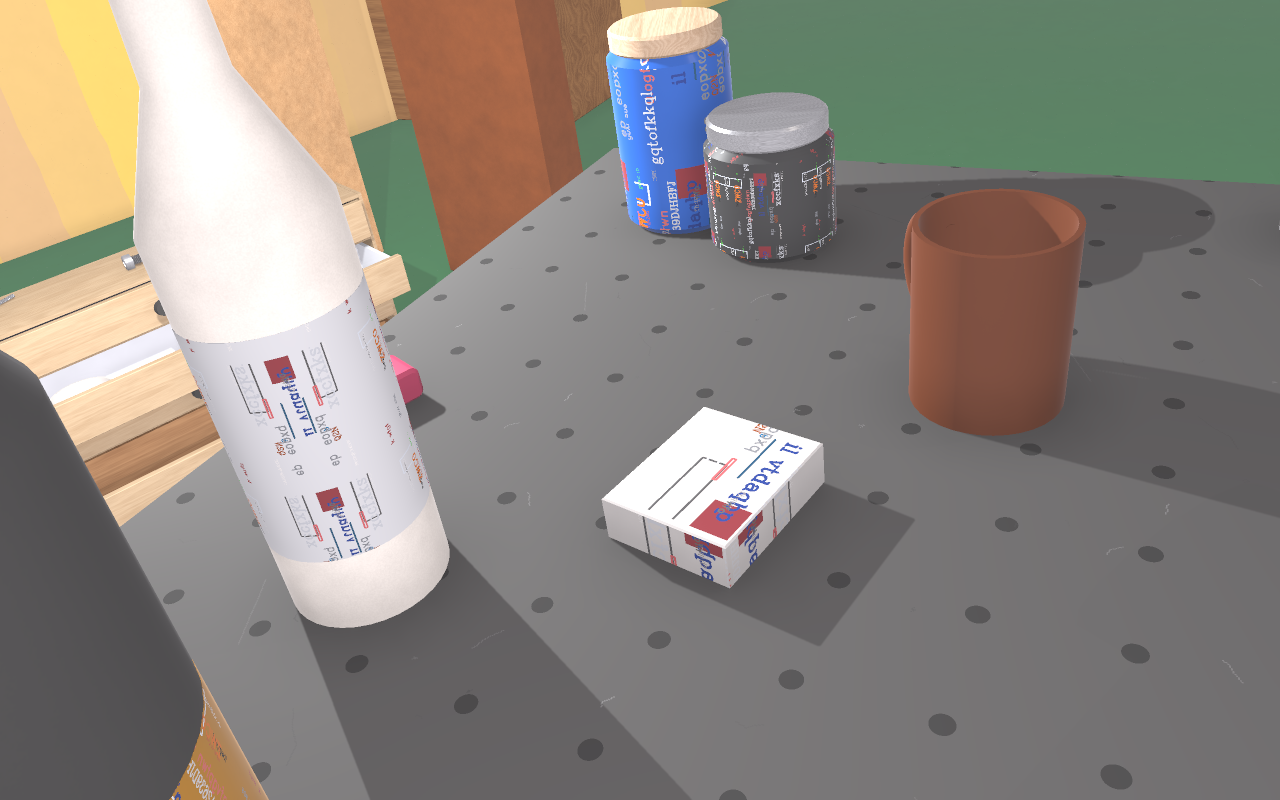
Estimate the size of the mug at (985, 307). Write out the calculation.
Real size ≈ 12.6 cm
Edges: (971, 433), (1000, 189)
Apparent size = √((1000 - 971)² + (433 - 189)²) = 246 px
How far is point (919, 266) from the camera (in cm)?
49.0
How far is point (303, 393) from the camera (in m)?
0.39
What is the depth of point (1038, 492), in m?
0.47
